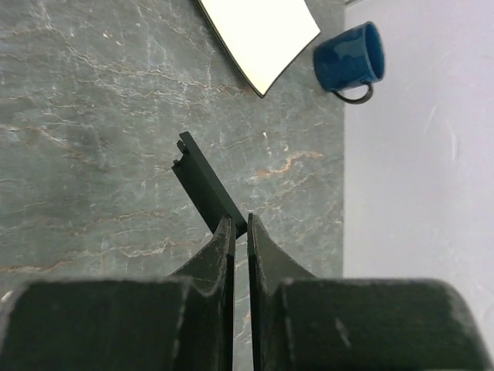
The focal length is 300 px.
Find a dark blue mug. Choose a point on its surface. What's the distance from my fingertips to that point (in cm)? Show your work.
Where the fingertips would meet: pixel (241, 223), depth ≈ 14.9 cm
Dark blue mug: pixel (349, 61), depth ≈ 44.9 cm
Forward = object depth − fingertip depth = 44.9 − 14.9 = 30.0 cm
Right of the fingertips ≈ 15.7 cm
Down from the fingertips ≈ -20.4 cm
Distance = √(forward² + right² + down²) = √(30.0² + 15.7² + (-20.4)²) = 39.5 cm
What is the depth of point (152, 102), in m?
0.259
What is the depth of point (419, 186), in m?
0.492
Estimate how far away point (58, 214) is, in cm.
19.9
